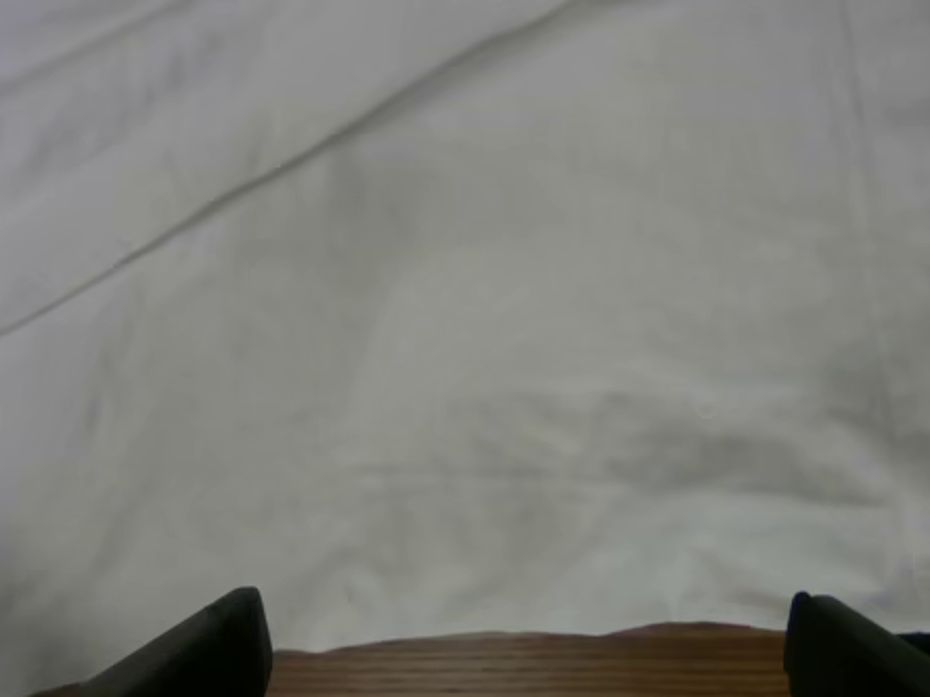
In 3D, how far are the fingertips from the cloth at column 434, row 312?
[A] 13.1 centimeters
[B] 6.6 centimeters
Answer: A
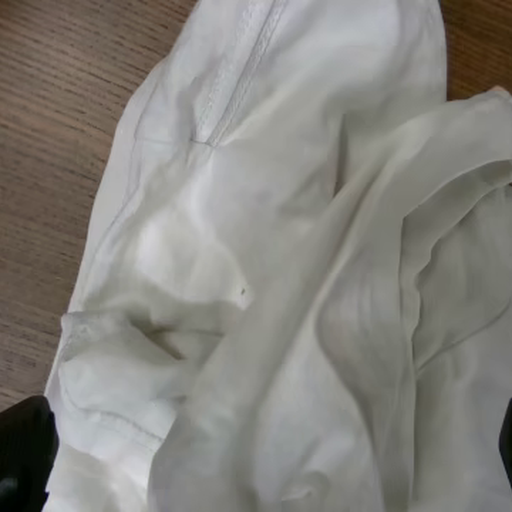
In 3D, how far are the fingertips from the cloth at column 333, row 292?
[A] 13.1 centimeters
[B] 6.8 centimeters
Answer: B
